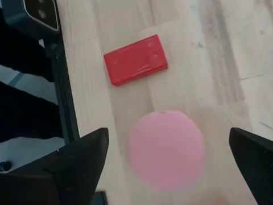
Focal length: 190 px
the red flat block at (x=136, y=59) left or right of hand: Left.
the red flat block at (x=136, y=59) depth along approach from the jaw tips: 97 mm.
